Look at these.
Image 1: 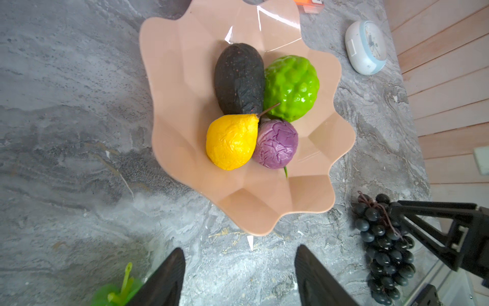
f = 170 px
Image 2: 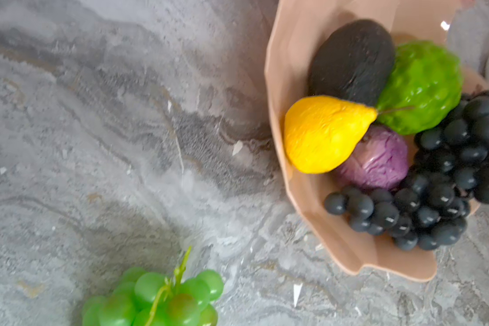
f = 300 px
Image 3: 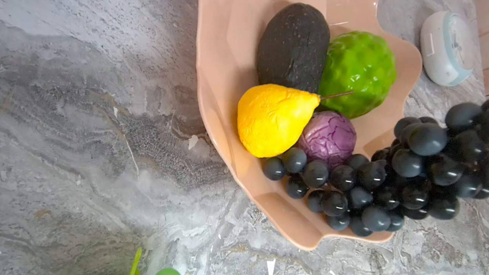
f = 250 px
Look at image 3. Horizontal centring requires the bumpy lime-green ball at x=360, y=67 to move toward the left.
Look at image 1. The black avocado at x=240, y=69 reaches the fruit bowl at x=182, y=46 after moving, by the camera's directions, 0.06 m left, 0.02 m up and 0.00 m back.
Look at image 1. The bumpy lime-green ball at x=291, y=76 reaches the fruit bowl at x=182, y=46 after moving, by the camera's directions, 0.11 m left, 0.02 m up and 0.01 m back.
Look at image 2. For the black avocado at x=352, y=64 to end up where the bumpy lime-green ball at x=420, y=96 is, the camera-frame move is 0.06 m right, 0.02 m down and 0.01 m forward.
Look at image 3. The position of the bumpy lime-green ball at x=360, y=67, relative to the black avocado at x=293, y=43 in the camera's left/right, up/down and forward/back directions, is 0.06 m right, 0.01 m down and 0.01 m forward.
